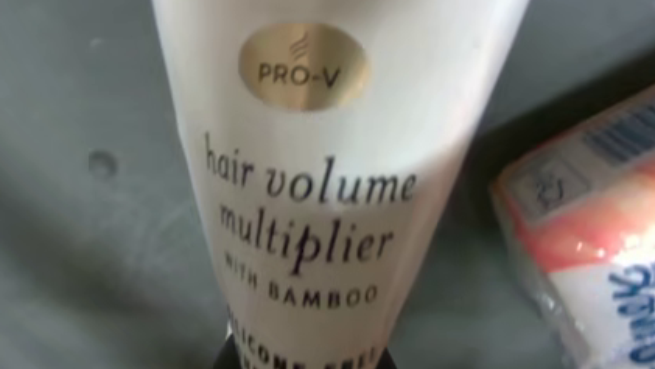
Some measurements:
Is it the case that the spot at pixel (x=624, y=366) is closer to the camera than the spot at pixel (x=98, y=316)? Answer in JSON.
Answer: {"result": true}
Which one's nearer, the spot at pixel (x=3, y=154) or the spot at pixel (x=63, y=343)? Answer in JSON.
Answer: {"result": "spot at pixel (x=3, y=154)"}
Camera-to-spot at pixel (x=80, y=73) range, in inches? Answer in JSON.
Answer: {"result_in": 4.2}
